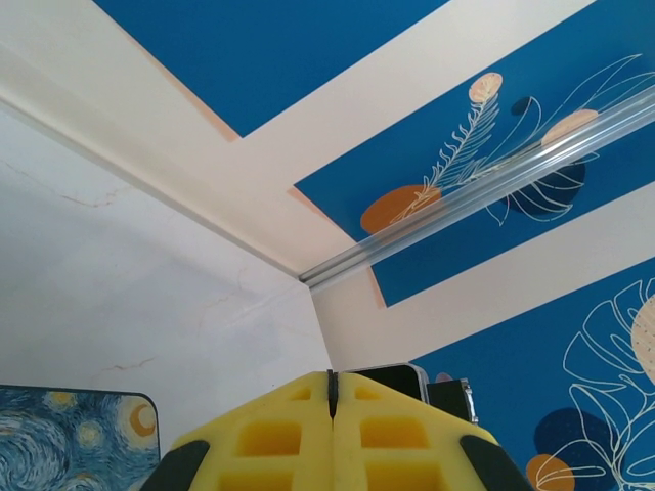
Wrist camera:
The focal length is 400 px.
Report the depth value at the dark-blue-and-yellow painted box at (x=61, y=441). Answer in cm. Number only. 20.7
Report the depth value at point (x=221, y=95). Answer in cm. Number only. 46.0
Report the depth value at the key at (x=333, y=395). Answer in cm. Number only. 7.8
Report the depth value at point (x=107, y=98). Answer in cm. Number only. 42.1
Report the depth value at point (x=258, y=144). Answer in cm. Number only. 53.6
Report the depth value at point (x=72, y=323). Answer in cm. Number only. 32.8
